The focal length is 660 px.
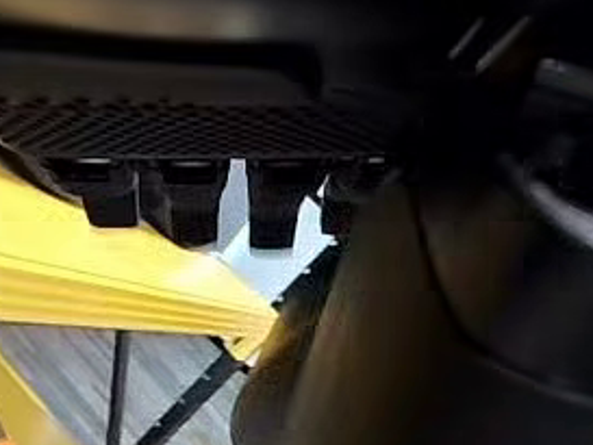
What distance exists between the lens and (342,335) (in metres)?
0.07

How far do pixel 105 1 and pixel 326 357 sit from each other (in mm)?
39

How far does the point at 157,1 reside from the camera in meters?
0.06

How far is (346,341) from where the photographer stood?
0.209 feet

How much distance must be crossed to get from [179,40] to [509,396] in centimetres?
4.1

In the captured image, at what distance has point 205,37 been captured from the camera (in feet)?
0.19

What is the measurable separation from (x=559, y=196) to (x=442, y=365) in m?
0.02

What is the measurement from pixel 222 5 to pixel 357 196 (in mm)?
35

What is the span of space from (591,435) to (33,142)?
7.2 cm

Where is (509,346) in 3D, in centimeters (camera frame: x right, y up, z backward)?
(1.7, -1.0, -5.3)

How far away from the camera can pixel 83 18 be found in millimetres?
57

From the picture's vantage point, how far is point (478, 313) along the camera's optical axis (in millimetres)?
53

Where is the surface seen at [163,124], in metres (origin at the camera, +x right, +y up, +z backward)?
(-0.016, 0.011, -0.077)

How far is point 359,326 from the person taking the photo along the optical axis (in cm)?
6.2

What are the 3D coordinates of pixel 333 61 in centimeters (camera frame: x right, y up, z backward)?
(0.3, 1.4, -6.1)

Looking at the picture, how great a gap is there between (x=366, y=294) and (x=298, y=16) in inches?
0.99

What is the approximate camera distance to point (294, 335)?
97 mm

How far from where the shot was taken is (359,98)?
65 millimetres
